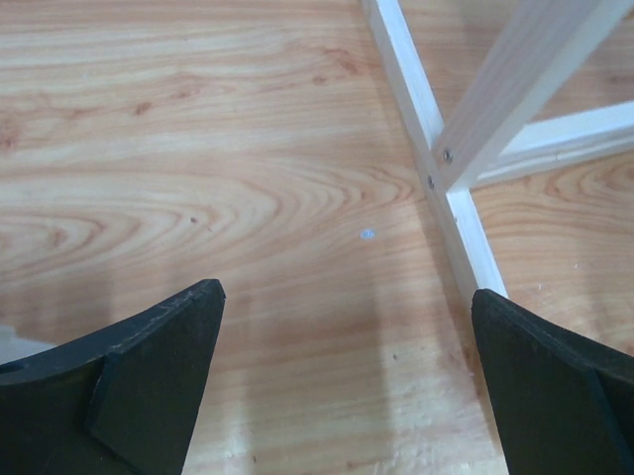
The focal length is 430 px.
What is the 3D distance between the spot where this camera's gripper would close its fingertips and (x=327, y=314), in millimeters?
58

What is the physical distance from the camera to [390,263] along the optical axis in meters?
0.21

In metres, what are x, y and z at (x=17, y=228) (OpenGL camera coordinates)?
(-0.140, 0.004, -0.209)

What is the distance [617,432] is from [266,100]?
0.22 m

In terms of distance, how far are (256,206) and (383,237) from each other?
0.07 meters

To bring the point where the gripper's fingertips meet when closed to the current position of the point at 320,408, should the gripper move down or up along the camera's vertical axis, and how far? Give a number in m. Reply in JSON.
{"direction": "down", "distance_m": 0.057}

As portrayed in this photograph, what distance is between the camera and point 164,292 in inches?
8.00

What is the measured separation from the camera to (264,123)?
0.765ft

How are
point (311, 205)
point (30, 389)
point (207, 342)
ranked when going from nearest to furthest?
point (30, 389), point (207, 342), point (311, 205)

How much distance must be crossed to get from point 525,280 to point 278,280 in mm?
126

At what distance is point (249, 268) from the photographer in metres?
0.21

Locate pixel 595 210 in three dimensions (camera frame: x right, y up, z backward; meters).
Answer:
(0.157, 0.015, -0.228)

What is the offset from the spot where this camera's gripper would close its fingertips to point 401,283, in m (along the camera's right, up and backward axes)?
(0.031, -0.003, -0.061)

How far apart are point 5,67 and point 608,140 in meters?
0.32

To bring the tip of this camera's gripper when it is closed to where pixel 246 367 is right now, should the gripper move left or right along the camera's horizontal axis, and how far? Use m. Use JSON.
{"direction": "left", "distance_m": 0.042}

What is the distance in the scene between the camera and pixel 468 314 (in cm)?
20.3

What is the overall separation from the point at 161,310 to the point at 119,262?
0.334 feet

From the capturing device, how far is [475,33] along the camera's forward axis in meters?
0.26

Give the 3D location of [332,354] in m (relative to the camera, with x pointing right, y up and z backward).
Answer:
(0.007, -0.054, -0.198)

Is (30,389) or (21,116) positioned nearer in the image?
(30,389)

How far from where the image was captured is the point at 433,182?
0.21 m

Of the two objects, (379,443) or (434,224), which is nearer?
(379,443)

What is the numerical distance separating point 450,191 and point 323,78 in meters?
0.10

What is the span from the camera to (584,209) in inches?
8.97

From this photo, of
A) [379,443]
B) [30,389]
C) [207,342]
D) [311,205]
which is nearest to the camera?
[30,389]

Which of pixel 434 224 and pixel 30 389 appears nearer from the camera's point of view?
pixel 30 389

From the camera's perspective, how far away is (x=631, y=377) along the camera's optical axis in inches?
2.78
